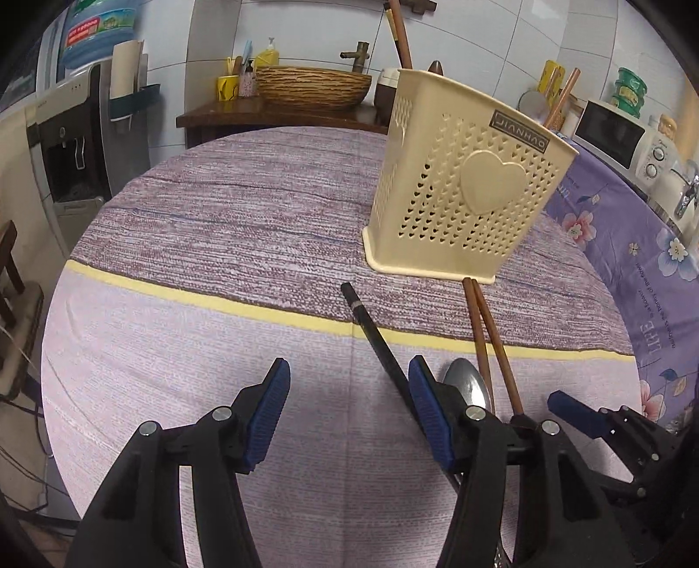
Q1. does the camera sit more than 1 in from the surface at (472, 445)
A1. Yes

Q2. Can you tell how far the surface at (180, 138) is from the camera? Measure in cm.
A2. ~64.8 cm

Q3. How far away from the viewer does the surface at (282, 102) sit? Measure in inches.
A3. ~24.6 in

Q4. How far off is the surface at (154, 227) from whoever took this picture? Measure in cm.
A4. ~20.4 cm

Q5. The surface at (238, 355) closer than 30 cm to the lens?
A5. Yes

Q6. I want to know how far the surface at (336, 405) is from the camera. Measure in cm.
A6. ~13.8 cm

